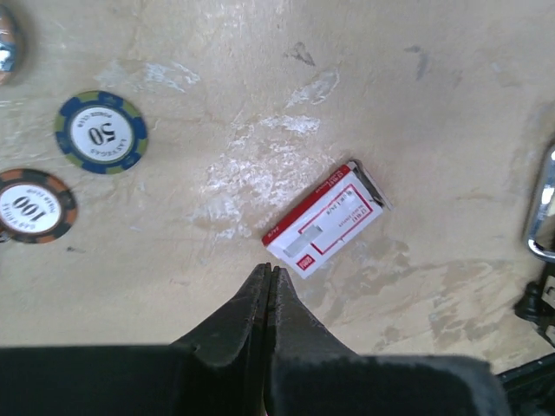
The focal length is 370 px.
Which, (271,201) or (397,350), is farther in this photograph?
(397,350)

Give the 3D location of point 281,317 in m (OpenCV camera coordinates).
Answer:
(0.001, 0.027, 0.090)

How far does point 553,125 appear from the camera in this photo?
0.256 m

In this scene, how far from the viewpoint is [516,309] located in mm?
338

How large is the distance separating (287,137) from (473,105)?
12.4cm

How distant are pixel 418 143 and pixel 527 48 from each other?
3.48 inches

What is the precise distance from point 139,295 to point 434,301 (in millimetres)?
230

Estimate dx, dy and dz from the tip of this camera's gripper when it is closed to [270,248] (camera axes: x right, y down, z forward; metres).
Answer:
(-0.002, -0.001, 0.075)

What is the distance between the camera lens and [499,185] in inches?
10.51

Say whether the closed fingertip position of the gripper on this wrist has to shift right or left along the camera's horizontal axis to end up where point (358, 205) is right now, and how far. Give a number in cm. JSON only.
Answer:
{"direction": "right", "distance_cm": 5.2}

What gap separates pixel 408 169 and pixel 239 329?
189mm

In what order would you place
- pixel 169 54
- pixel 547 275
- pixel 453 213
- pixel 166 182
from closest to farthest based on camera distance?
pixel 169 54 → pixel 166 182 → pixel 453 213 → pixel 547 275

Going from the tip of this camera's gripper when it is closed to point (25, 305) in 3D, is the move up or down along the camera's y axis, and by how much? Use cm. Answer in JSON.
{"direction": "down", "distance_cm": 2.9}

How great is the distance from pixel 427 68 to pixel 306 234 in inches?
4.71

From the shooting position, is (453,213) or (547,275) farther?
(547,275)

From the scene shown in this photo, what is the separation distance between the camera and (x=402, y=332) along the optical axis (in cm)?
31.1

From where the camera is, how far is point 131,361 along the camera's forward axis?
33mm

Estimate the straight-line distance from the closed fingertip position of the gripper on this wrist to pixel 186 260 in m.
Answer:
0.092

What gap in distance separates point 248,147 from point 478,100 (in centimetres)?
14.9

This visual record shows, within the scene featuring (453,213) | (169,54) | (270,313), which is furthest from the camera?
(453,213)

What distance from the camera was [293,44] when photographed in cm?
18.7

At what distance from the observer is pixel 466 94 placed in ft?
0.742

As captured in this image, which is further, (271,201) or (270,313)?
(271,201)

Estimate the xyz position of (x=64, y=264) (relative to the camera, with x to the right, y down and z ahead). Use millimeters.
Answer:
(-116, 31, 205)

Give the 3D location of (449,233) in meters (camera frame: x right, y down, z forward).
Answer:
(0.130, 0.019, 0.275)

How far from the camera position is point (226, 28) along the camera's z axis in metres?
0.176

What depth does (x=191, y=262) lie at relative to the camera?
0.226 metres
